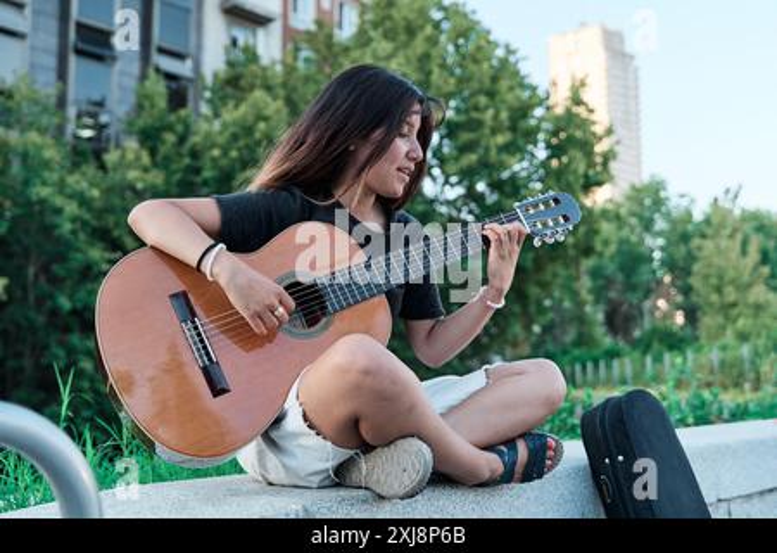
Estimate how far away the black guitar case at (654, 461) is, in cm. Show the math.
Endpoints: (614, 395), (659, 518)
Physical size: about 29.5 cm
Size in pixels = sqrt((659 - 614)^2 + (518 - 395)^2) = 131 px
Focal length: about 770 px
Depth = focal length * physical size / size in pixels = 770 * 29.5 / 131 = 173.4 cm
